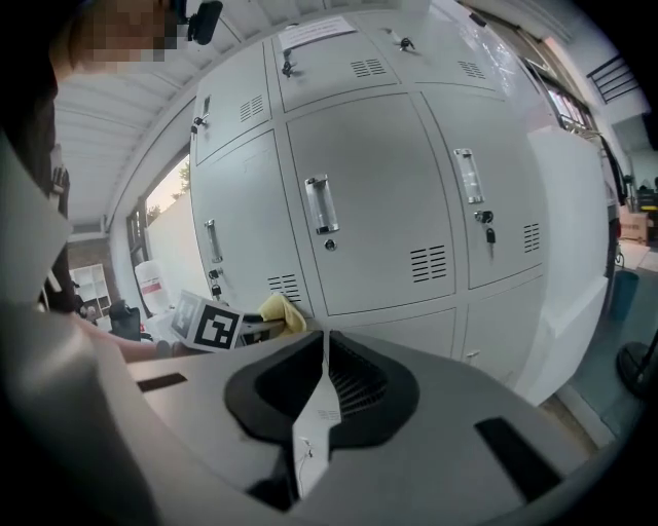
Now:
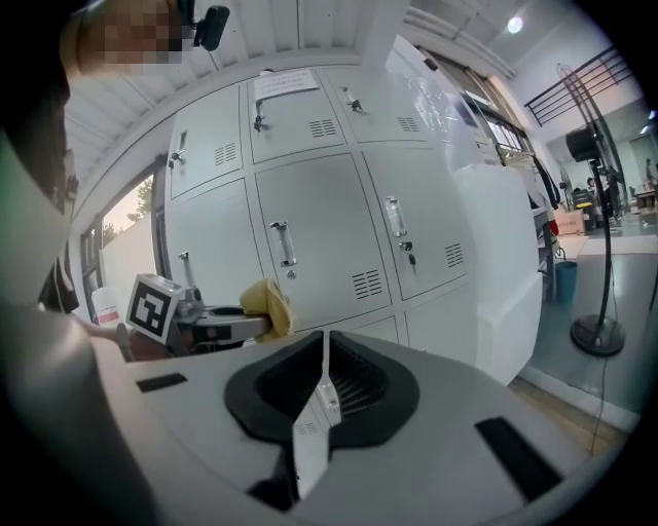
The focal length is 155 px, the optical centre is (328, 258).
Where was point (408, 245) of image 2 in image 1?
[487, 215]
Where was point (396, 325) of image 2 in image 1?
[455, 319]
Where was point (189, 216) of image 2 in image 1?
[215, 180]
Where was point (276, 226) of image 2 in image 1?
[312, 183]
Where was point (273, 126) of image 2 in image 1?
[306, 71]
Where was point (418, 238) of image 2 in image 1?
[498, 209]
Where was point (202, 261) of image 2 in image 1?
[229, 230]
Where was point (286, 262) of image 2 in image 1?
[325, 229]
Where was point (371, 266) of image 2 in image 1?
[436, 240]
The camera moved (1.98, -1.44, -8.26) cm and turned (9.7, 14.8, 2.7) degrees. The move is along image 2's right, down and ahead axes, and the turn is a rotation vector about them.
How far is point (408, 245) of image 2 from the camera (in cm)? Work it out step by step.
In image 1: (487, 215)
Lens distortion: too large to triangulate
Depth ≈ 35.3 cm
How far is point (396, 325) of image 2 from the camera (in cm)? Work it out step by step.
In image 1: (455, 319)
Lens distortion: too large to triangulate
Depth ≈ 38.0 cm
